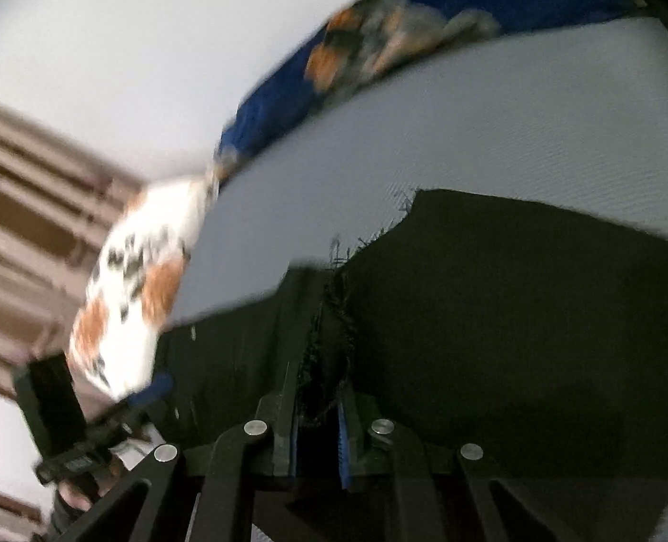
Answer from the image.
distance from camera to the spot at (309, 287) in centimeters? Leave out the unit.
25.3
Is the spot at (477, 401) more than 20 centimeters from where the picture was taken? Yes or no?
no
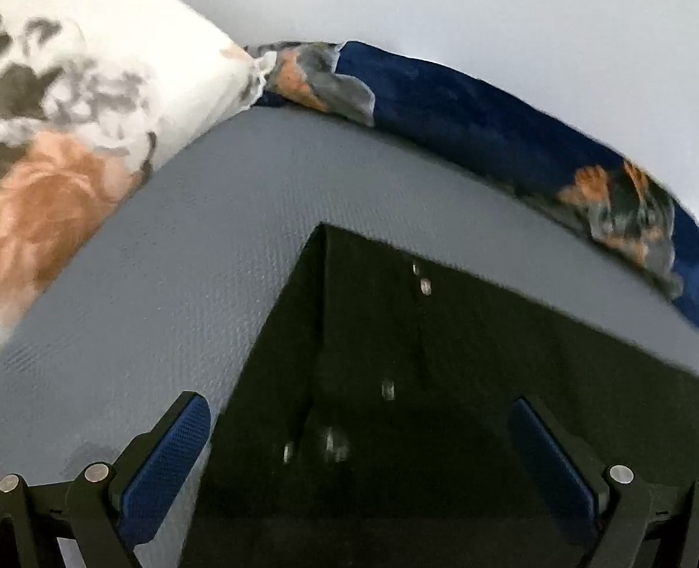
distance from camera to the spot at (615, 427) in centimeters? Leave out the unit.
25.6
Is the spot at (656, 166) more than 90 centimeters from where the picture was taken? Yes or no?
no
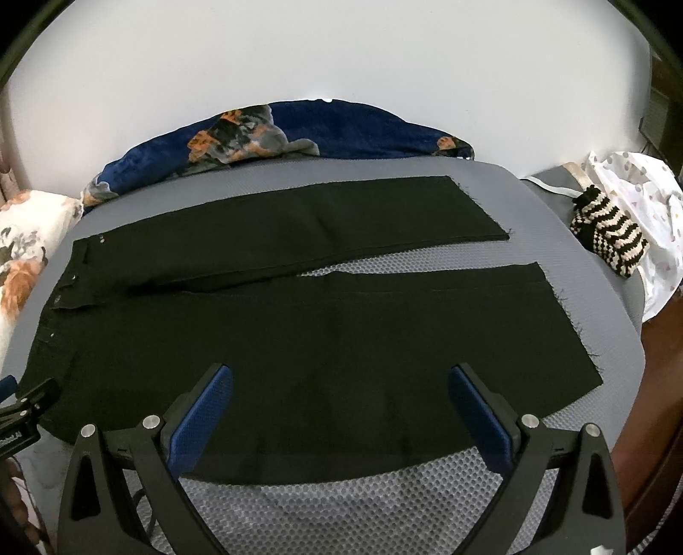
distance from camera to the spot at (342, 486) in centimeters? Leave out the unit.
14.5
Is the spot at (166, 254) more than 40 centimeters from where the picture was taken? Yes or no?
no
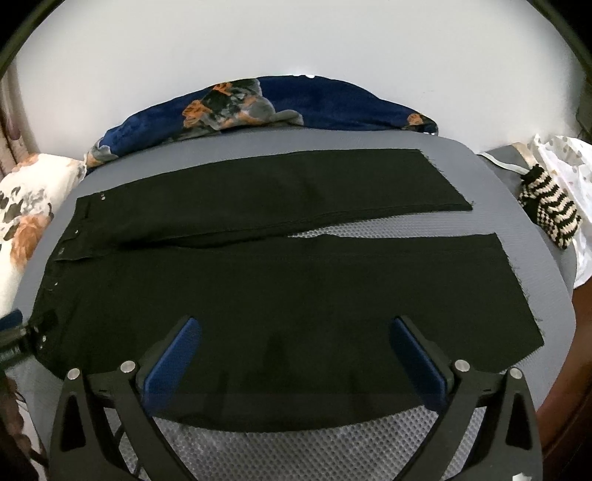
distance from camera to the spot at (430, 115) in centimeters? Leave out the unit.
50.6
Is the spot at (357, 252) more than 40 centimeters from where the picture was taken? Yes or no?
no
